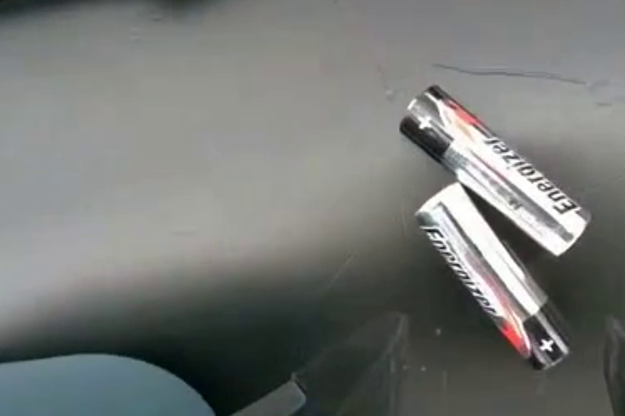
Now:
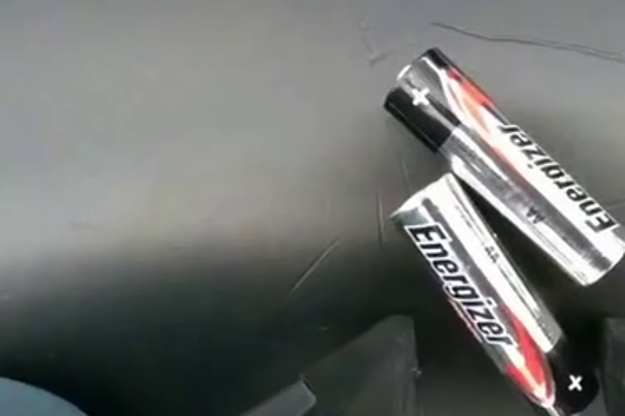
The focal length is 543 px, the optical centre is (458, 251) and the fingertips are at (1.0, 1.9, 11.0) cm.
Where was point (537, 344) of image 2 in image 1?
[525, 309]
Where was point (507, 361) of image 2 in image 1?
[500, 325]
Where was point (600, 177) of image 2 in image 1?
[570, 175]
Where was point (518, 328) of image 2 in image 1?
[505, 295]
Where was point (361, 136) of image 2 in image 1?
[384, 156]
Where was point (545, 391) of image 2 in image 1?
[530, 342]
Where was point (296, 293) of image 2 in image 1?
[337, 281]
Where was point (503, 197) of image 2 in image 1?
[493, 194]
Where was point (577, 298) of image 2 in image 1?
[558, 270]
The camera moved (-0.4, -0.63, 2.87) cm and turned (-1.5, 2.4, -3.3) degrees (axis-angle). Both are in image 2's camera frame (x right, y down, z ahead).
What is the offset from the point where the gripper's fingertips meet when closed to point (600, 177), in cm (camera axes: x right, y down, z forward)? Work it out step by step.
In image 1: (570, 175)
Lens distortion: small
Corrected for the turn = (570, 175) rotated by (1.5, -2.4, 3.3) degrees = (551, 167)
Parallax in x = 551 − 600 = -49 px
Pixels from centre = 551 − 458 = 93 px
Depth = (focal length × move right − pixels from centre × move ahead) / parallax = (543 × (-0.4) − 93 × 2.87) / (-49) = (-217.2 − 266.91) / (-49) = -484.11 / (-49) = 9.9 cm
Right of the camera = (x − centre x) × depth / focal length = (600 − 458) × 9.9 / 543 = 2.6 cm
Down from the camera = (y − centre y) × depth / focal length = (177 − 251) × 9.9 / 543 = -1.3 cm
From the fingertips = (right, down, depth) − fingertips = (2.6, -1.3, 9.9) − (1.0, 1.9, 11.0) = (1.6, -3.2, -1.1) cm
Between the fingers? no
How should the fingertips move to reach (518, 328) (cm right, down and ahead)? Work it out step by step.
In image 1: (505, 295)
Lens distortion: small
Corrected for the turn = (505, 295) rotated by (1.5, -2.4, 3.3) degrees = (480, 283)
Parallax in y = 283 − 328 = -45 px
Pixels from centre = 283 − 251 = 32 px
Depth = (focal length × move down − pixels from centre × move ahead) / parallax = (543 × (-0.63) − 32 × 2.87) / (-45) = (-342.09 − 91.84) / (-45) = -433.93 / (-45) = 9.6 cm
Right of the camera = (x − centre x) × depth / focal length = (518 − 458) × 9.6 / 543 = 1.1 cm
Down from the camera = (y − centre y) × depth / focal length = (328 − 251) × 9.6 / 543 = 1.4 cm
From the fingertips = (right, down, depth) − fingertips = (1.1, 1.4, 9.6) − (1.0, 1.9, 11.0) = (0.1, -0.5, -1.4) cm
Between the fingers? yes
